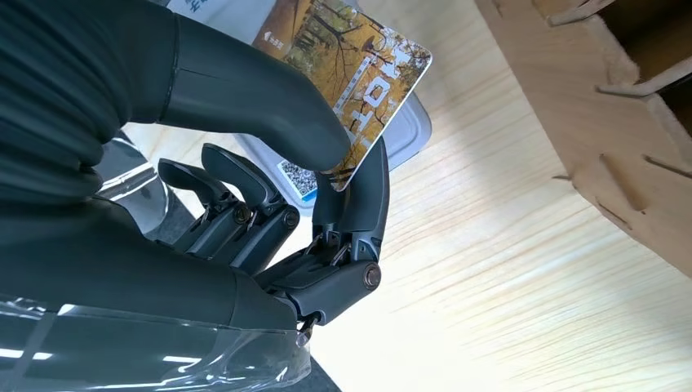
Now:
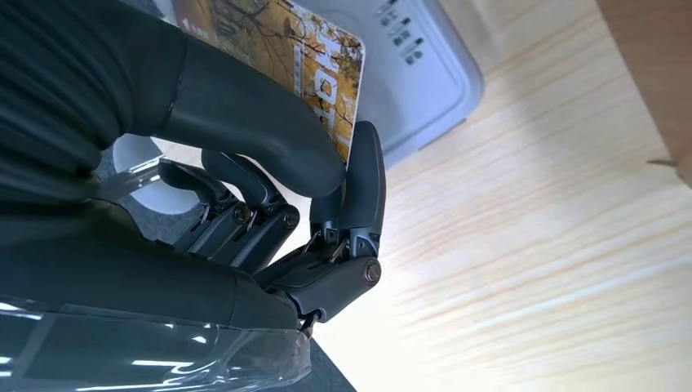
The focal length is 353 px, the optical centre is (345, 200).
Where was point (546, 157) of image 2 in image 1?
[481, 174]
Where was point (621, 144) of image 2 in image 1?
[533, 163]
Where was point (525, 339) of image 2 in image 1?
[475, 323]
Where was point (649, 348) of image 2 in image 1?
[567, 322]
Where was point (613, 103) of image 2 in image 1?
[525, 133]
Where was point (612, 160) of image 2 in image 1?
[528, 176]
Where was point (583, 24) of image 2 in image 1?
[500, 77]
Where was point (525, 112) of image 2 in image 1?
[464, 140]
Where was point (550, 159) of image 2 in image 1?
[484, 176]
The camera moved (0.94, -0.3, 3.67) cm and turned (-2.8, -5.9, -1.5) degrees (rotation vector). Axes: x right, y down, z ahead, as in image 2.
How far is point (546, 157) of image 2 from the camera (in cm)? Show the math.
In image 1: (481, 174)
Lens distortion: small
Without the rotation = (481, 174) rotated by (2.8, 5.9, 1.5) degrees = (526, 159)
Disparity in x = 526 - 546 = -20 px
Pixels from centre = 526 - 345 = 181 px
Depth = (focal length · move right - pixels from centre · move ahead) / disparity = (353 · 0.94 - 181 · 3.67) / (-20) = (331.82 - 664.27) / (-20) = -332.45 / (-20) = 16.6 cm
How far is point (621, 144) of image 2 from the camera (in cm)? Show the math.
In image 1: (533, 163)
Lens distortion: small
Without the rotation = (533, 163) rotated by (2.8, 5.9, 1.5) degrees = (585, 148)
Disparity in x = 585 - 621 = -36 px
Pixels from centre = 585 - 345 = 240 px
Depth = (focal length · move right - pixels from centre · move ahead) / disparity = (353 · 0.94 - 240 · 3.67) / (-36) = (331.82 - 880.8) / (-36) = -548.98 / (-36) = 15.2 cm
